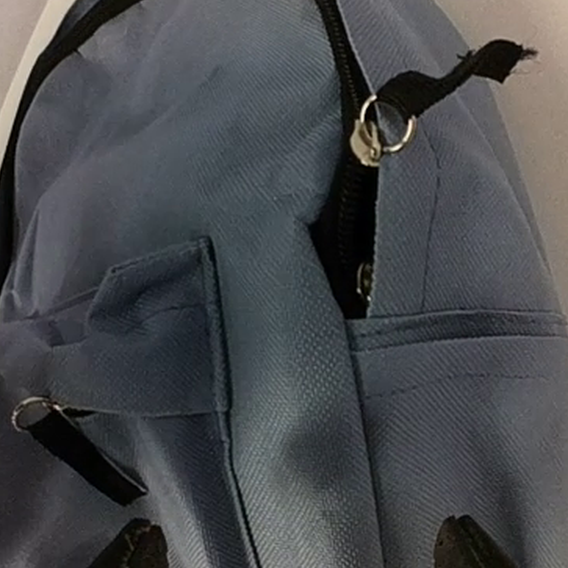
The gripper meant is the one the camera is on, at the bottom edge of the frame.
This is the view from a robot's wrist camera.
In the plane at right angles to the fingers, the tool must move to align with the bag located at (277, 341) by 9 mm left and 20 mm up.
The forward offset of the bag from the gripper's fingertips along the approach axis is 39 mm.
